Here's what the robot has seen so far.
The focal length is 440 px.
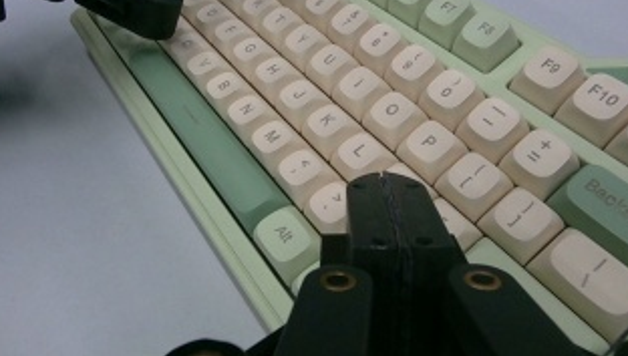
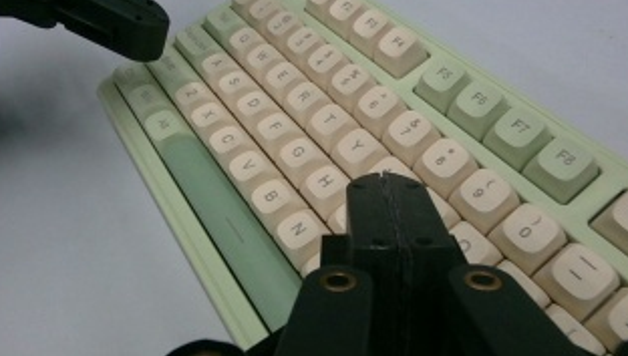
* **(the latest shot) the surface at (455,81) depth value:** 168 mm
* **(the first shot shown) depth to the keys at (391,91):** 162 mm
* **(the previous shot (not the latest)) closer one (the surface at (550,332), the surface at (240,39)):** the surface at (550,332)
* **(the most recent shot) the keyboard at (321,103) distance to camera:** 188 mm
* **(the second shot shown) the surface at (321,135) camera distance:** 180 mm
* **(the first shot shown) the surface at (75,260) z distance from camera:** 190 mm
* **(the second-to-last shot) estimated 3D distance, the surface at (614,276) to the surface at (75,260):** 196 mm
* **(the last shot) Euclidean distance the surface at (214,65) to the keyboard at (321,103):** 65 mm
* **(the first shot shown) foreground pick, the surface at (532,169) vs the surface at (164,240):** the surface at (532,169)
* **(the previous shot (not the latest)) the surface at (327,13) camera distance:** 187 mm
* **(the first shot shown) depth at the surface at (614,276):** 107 mm
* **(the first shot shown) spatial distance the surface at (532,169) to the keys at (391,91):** 59 mm
